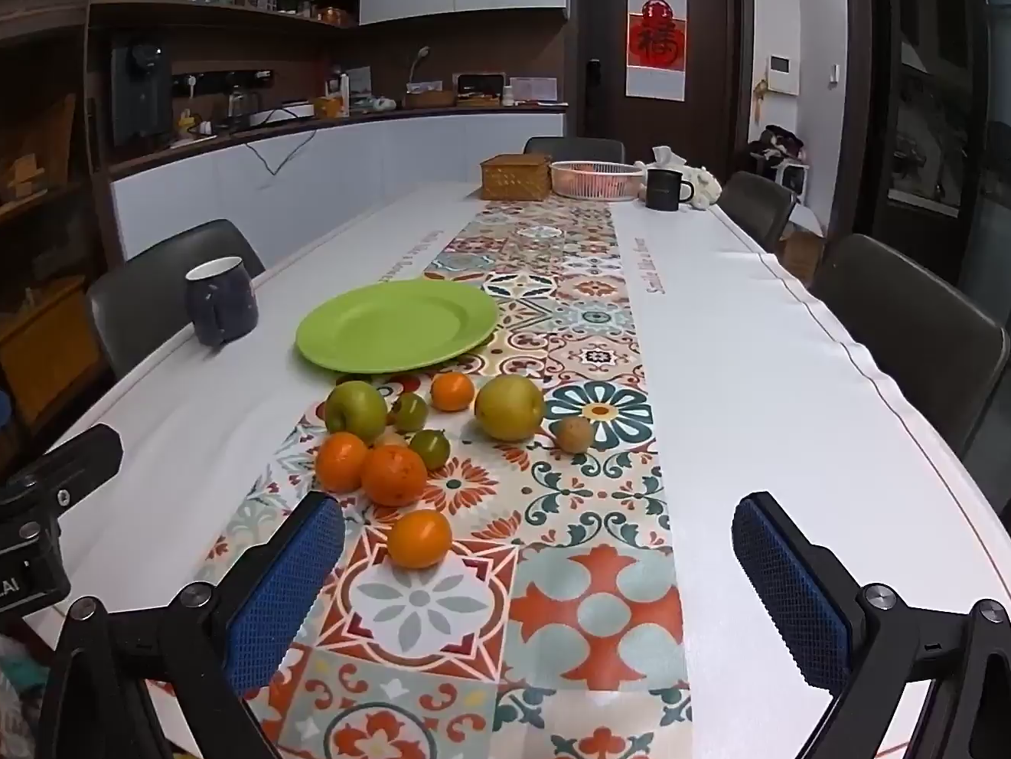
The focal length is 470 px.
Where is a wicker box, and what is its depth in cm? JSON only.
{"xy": [508, 178], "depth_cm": 110.9}
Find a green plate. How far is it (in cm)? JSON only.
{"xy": [398, 326], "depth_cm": 50.3}
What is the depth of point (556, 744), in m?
0.157
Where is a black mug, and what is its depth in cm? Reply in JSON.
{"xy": [223, 312], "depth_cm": 45.9}
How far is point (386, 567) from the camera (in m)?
0.244
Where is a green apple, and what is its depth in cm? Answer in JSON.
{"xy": [355, 409], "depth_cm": 31.3}
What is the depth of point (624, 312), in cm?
55.4
